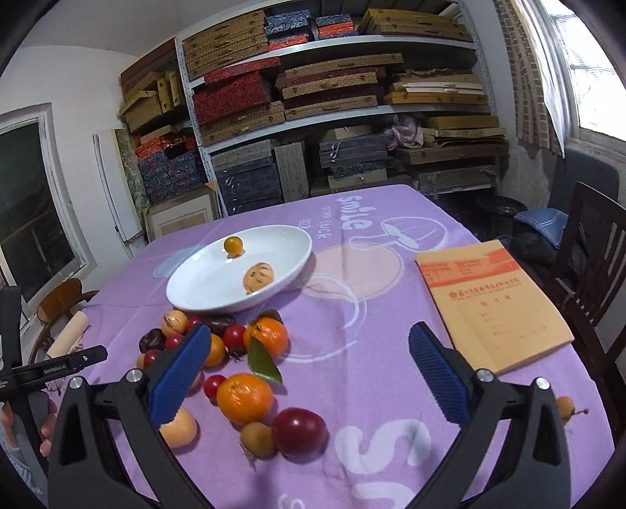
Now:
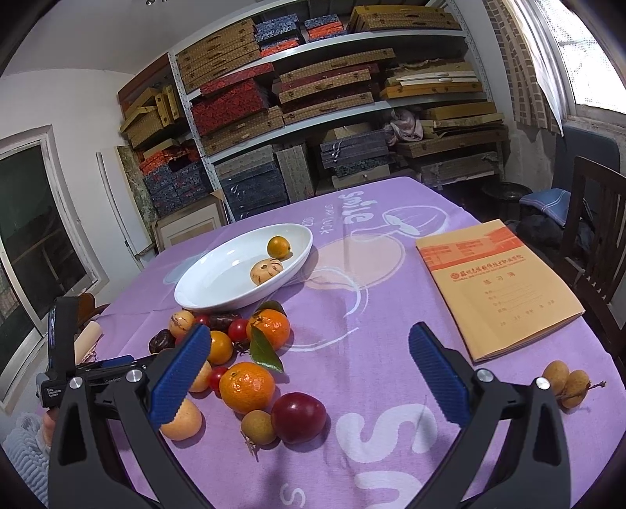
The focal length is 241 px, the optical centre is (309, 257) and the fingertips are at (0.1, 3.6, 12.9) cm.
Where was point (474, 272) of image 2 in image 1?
[471, 292]
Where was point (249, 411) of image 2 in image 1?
[248, 423]
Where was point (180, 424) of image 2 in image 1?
[176, 431]
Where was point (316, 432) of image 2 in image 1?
[316, 446]
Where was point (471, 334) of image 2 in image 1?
[467, 355]
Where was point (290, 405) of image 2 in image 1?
[291, 420]
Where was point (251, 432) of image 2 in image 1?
[251, 444]
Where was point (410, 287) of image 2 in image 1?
[408, 303]
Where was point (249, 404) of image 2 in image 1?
[247, 416]
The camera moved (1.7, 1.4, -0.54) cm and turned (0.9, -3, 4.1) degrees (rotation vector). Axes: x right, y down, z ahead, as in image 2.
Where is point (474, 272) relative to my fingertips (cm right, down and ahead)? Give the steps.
In image 1: (471, 292)
Lens distortion: too large to triangulate
Depth by eye ≈ 23.3 cm
Right of the camera ≈ 19.3 cm
Down from the camera ≈ 1.7 cm
Offset = (right, down, depth) - fingertips = (19.3, 1.7, 23.3) - (0.1, 3.6, 12.9) = (19.2, -1.9, 10.4) cm
Is that point where the fingertips would close? no
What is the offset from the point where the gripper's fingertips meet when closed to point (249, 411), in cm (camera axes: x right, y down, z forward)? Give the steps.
In image 1: (248, 423)
Lens distortion: large, but it mostly cancels out here
Without the rotation = (248, 423) rotated by (-0.9, 3, -4.1) degrees = (273, 430)
Parallax in x = 273 - 249 = 24 px
Pixels from centre = 273 - 309 = -36 px
Depth = (focal length · move right - pixels from centre · move ahead) / parallax = (241 · 1.7 - (-36) · (-0.54)) / 24 = (409.7 - 19.44) / 24 = 390.26 / 24 = 16.3 cm
Right of the camera ≈ -4.8 cm
Down from the camera ≈ 12.6 cm
Offset = (right, down, depth) - fingertips = (-4.8, 12.6, 16.3) - (0.1, 3.6, 12.9) = (-4.9, 9.0, 3.4) cm
Is that point where the fingertips would close? no
